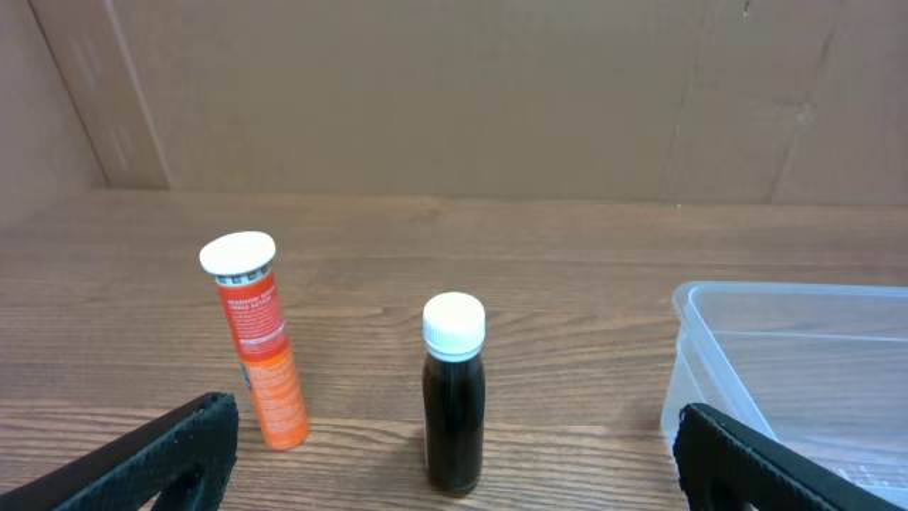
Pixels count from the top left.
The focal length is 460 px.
For the white cap at pixel (451,312), the width is 0.03 m.
The depth at the white cap at pixel (451,312) is 0.21 m.
